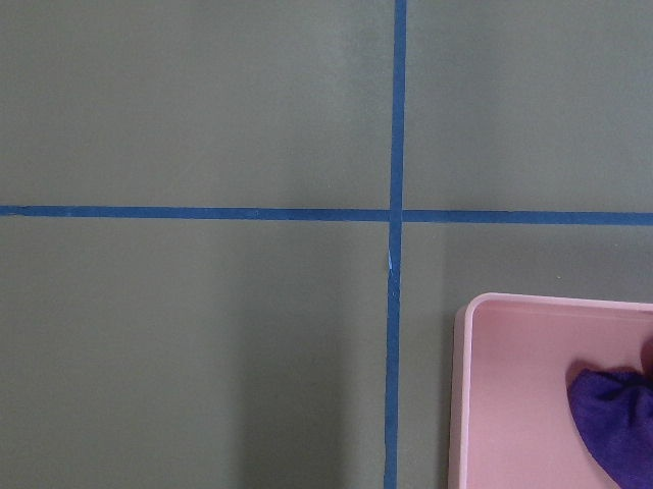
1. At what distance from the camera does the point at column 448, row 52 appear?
39.5 centimeters.
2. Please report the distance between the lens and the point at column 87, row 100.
43.1 centimeters.
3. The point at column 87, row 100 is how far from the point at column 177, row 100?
8.7 centimeters.
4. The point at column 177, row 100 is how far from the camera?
42.0 centimeters.
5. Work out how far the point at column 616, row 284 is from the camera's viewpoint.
36.2 centimeters.
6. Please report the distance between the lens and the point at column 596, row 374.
34.4 centimeters.
